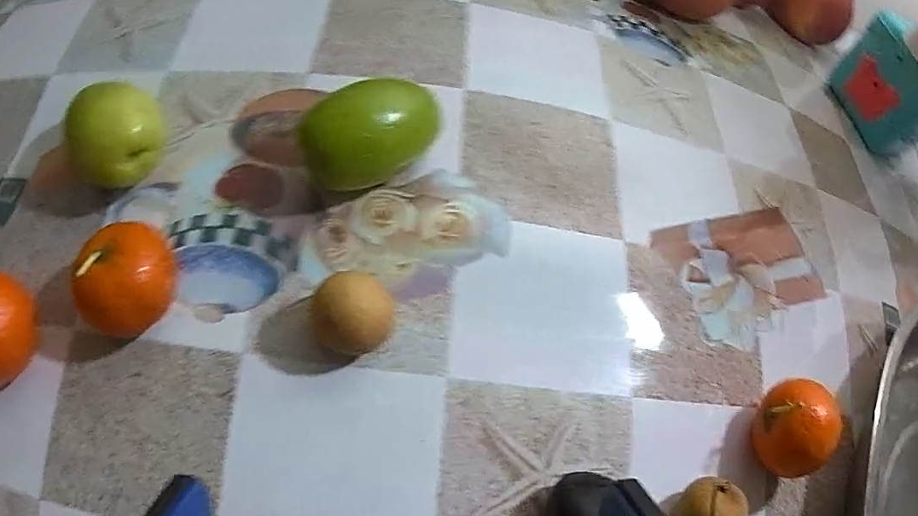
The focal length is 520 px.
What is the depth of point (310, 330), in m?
0.167
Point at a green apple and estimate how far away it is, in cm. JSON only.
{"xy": [113, 132], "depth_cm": 15.0}
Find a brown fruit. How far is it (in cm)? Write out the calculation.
Pixel: (351, 310)
Edges: (333, 273), (370, 352)
Size in the image = sqrt((370 - 333)^2 + (352 - 273)^2) = 87 px
True size ≈ 2.5 cm
Depth = focal length * true size / size in the image = 520 * 2.5 / 87 = 14.9 cm
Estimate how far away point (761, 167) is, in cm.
20.9
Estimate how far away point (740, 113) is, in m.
0.220
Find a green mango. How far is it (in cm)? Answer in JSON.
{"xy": [368, 130], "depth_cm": 15.8}
